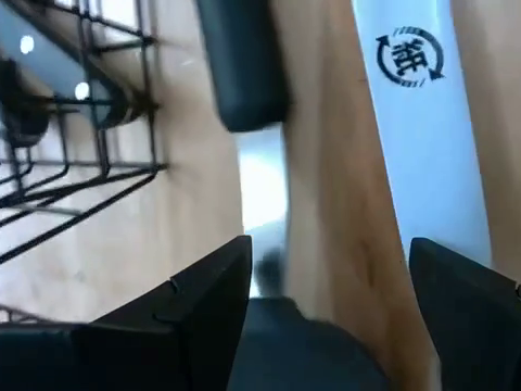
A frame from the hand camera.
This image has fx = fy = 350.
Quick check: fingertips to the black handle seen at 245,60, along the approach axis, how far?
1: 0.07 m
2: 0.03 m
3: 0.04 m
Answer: 2: 0.03 m
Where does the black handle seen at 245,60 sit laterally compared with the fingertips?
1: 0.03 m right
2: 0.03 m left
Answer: 2: 0.03 m left
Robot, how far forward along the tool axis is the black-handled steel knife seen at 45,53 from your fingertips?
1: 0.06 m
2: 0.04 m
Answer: 1: 0.06 m
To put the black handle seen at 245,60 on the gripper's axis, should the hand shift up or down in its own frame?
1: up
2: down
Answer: 1: up
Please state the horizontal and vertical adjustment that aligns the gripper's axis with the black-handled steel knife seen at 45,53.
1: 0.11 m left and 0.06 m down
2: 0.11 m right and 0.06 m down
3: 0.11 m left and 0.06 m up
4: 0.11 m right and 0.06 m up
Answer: 3: 0.11 m left and 0.06 m up
